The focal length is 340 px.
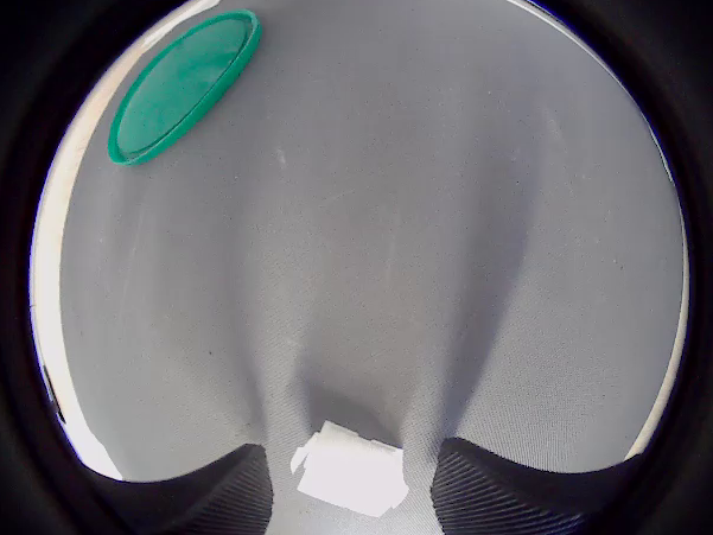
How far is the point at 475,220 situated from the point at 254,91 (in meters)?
0.07

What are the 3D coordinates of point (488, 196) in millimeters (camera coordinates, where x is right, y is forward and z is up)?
(33, 77, 18)

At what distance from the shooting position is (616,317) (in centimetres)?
7.3

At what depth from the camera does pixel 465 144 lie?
0.253 feet

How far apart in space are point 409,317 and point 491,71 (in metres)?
0.08

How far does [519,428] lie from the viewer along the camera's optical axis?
0.256ft

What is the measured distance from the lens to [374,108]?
7.9 cm

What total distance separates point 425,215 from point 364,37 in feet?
0.21

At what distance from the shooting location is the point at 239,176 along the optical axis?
3.29 inches

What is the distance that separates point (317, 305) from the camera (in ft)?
0.27

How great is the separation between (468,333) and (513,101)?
7.0cm

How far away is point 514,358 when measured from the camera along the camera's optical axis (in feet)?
0.26

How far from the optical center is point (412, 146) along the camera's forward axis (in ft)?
0.26

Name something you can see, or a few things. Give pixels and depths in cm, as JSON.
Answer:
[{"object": "terminal", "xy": [349, 467], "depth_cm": 6.5}]

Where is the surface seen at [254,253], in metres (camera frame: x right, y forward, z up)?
(-0.026, 0.084, 0.004)
